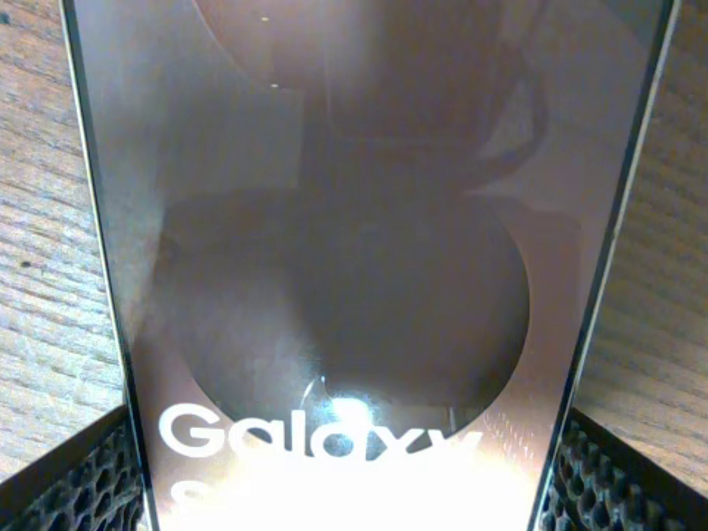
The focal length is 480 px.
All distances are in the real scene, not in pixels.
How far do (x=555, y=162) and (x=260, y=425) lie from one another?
2.59 inches

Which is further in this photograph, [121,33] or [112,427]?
[112,427]

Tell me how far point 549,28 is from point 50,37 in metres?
0.07

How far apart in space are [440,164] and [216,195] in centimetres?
3.4

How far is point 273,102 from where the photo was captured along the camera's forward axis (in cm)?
6.7

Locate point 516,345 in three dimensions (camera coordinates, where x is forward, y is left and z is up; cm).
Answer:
(8.1, -2.8, -1.4)

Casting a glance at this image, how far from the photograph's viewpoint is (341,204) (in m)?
0.07

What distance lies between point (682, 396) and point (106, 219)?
0.11 meters

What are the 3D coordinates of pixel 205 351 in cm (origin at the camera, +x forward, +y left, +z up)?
(8.1, 2.5, -1.5)

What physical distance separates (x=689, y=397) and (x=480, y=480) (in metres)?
0.04

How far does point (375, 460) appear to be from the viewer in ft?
0.29

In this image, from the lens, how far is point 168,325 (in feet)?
0.26

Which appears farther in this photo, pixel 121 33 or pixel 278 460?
pixel 278 460

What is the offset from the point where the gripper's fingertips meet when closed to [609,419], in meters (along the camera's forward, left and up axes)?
(0.000, -0.053, 0.003)

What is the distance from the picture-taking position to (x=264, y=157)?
7.0cm

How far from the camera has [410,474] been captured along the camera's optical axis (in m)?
0.09

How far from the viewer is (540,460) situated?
8.9cm

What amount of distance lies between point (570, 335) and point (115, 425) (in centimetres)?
8.1

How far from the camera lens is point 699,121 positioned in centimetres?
7.3

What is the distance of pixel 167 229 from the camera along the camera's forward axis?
74 millimetres

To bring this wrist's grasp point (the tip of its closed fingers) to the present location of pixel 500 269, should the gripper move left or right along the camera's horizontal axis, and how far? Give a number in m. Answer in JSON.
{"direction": "right", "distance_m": 0.025}

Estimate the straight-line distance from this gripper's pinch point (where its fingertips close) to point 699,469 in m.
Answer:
0.08

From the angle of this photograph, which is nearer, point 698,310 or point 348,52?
point 348,52

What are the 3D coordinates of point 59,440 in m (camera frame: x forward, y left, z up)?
(0.097, 0.060, -0.036)
